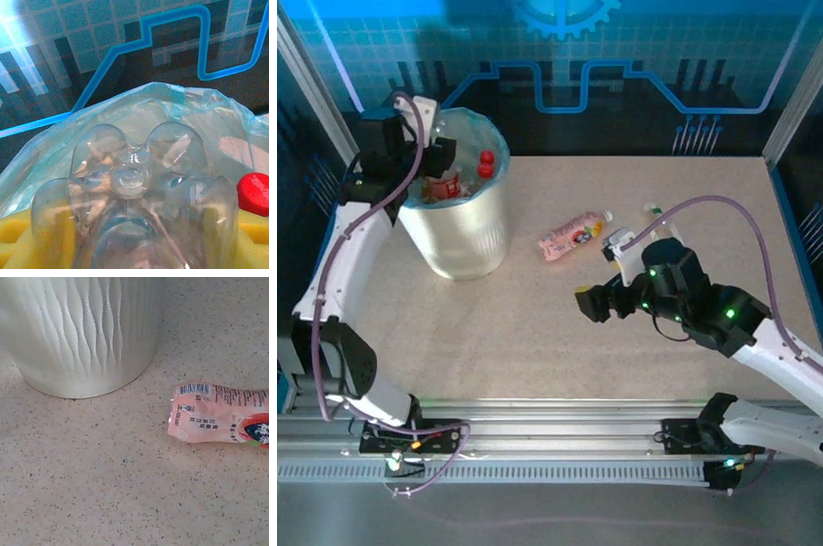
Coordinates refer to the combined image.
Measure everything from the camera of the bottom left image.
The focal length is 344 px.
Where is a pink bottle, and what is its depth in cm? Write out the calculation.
Pixel: (255, 417)
Endpoints: (265, 448), (268, 389)
Size in the image = sqrt((268 - 265)**2 + (448 - 389)**2) = 59 px
Real size ~ 6.3 cm
Depth = focal length * real size / size in the image = 344 * 6.3 / 59 = 36.7 cm
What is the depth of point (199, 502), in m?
0.373
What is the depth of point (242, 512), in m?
0.360
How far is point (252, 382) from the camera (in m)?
0.446
